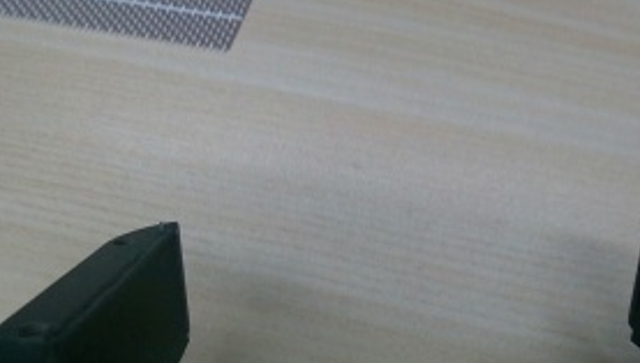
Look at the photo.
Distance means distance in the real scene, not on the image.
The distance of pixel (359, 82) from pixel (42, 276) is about nine centimetres.
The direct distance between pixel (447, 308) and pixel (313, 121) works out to six centimetres.
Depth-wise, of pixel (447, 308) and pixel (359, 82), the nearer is pixel (447, 308).
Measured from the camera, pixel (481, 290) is eleven centimetres away.
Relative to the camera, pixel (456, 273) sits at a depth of eleven centimetres.
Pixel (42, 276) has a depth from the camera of twelve centimetres.
